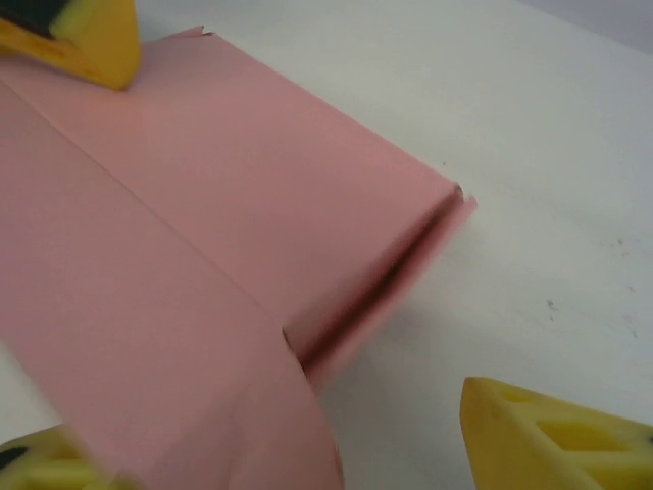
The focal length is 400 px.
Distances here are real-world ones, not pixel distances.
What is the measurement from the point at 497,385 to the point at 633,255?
190 millimetres

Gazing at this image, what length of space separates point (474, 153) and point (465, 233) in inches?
2.50

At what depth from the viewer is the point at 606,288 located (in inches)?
8.01

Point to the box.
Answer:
(347, 194)

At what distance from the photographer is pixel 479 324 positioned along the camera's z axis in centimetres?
17.8

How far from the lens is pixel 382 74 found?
0.267 m

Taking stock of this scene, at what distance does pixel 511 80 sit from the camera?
0.294 metres

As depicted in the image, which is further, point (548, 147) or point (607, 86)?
point (607, 86)

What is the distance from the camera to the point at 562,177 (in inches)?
9.63

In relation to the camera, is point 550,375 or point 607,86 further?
point 607,86

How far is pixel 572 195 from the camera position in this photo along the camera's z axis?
0.779 ft

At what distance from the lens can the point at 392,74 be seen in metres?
0.269

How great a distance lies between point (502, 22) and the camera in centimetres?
34.1

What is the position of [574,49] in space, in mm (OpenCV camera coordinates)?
(211, -168, 339)

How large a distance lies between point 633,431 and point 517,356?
113 millimetres

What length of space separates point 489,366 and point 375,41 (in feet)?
0.769

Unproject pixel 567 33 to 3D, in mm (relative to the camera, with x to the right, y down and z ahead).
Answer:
(214, -189, 352)

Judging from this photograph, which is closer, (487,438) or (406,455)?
(487,438)
